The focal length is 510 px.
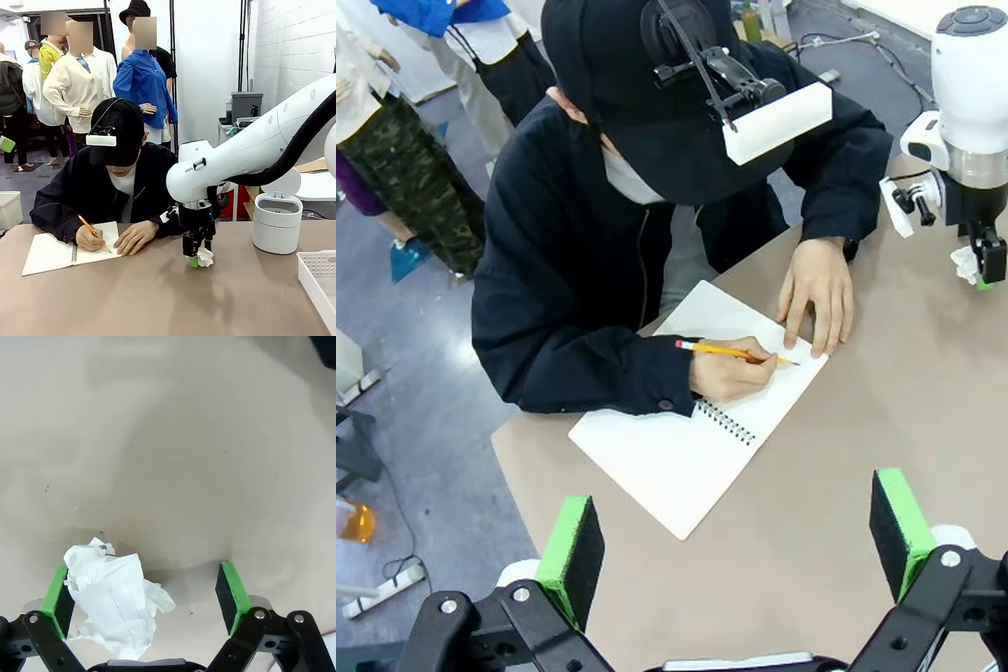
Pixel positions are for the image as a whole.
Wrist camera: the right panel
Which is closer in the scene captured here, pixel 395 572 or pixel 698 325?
pixel 698 325

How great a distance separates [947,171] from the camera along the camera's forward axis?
461 millimetres

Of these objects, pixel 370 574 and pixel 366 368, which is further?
pixel 366 368

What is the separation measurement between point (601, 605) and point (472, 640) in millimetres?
514

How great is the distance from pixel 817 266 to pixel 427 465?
5.654 feet

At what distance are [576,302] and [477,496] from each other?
1.29 meters

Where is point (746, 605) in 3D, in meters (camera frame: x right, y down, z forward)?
(0.079, 0.289, 0.488)

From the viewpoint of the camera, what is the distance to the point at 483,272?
62.3cm

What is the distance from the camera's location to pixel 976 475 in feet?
1.55

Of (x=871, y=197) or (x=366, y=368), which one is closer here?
(x=871, y=197)

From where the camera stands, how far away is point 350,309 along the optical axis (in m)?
2.35

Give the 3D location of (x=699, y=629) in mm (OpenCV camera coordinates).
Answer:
(28, 319, 488)

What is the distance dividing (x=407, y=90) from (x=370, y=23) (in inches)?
25.19

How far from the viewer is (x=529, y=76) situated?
5.258 ft

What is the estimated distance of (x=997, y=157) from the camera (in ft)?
1.31

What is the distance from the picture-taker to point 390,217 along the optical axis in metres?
2.00

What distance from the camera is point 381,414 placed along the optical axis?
6.394ft
